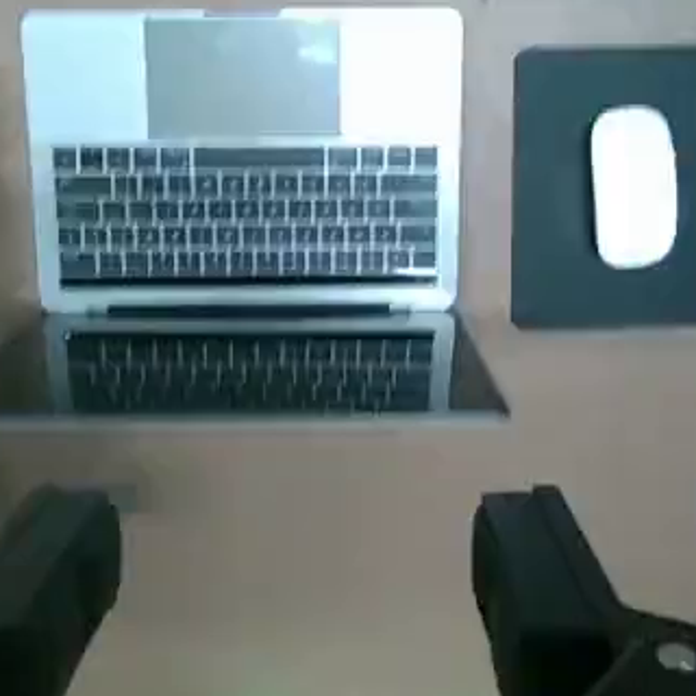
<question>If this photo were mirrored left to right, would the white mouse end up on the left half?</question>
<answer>yes</answer>
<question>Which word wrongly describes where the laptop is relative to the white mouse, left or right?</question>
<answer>right</answer>
